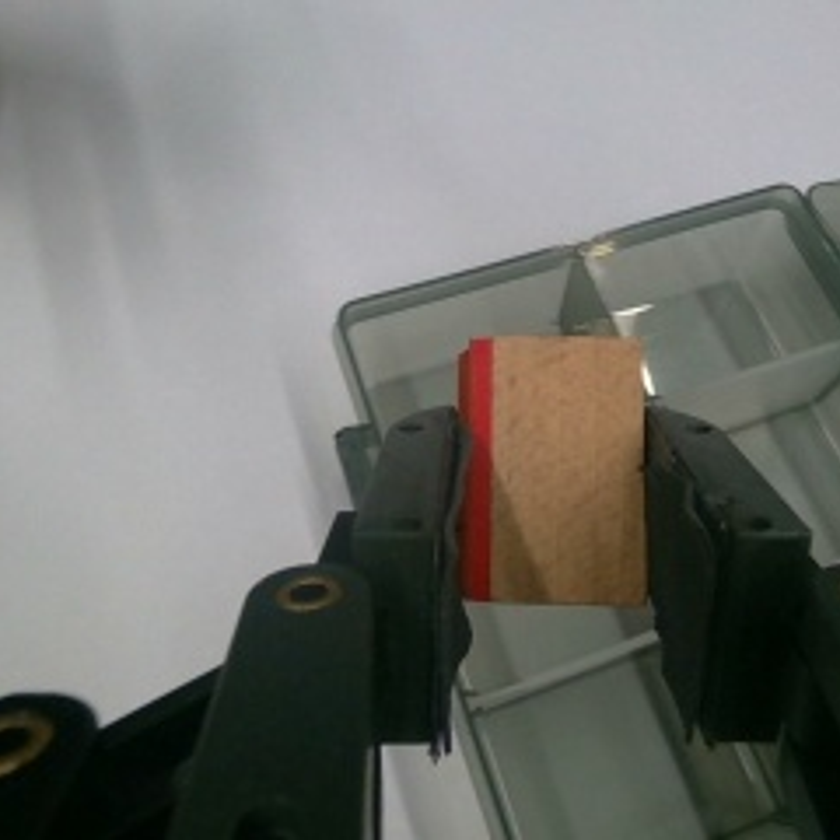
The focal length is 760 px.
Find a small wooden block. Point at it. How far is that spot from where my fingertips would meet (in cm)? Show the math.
Where the fingertips would meet: at (545, 464), depth ≈ 11.2 cm
Small wooden block: at (551, 390), depth ≈ 8.4 cm
Forward = object depth − fingertip depth = 8.4 − 11.2 = -2.8 cm
Right of the fingertips ≈ -0.2 cm
Down from the fingertips ≈ -1.0 cm
Total distance = √(forward² + right² + down²) = √((-2.8)² + (-0.2)² + (-1.0)²) = 3.0 cm
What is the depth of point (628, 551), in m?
0.08
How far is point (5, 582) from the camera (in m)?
0.20
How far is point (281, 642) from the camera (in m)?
0.06
